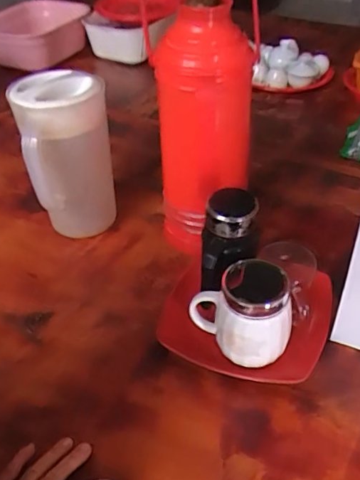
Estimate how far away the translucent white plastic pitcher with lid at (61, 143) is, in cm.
72.1
